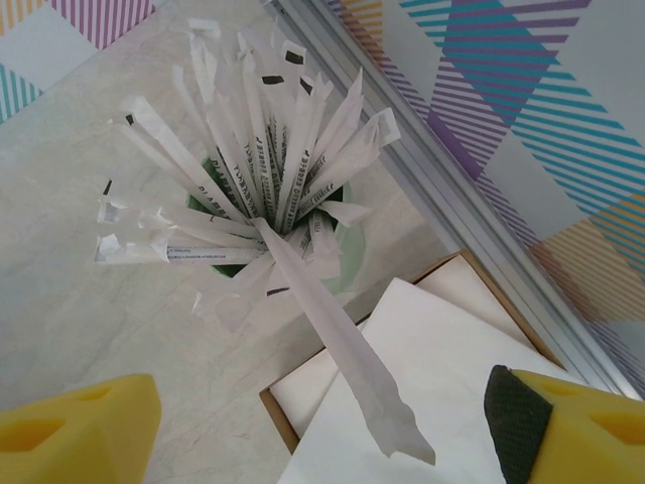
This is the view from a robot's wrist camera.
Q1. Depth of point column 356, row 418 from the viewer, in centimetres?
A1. 32 centimetres

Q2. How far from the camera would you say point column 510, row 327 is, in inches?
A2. 12 inches

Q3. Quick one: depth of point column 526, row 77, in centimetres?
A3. 26 centimetres

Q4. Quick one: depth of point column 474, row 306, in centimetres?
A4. 32 centimetres

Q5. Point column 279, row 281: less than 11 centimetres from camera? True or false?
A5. False

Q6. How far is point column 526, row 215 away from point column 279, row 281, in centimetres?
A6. 27 centimetres

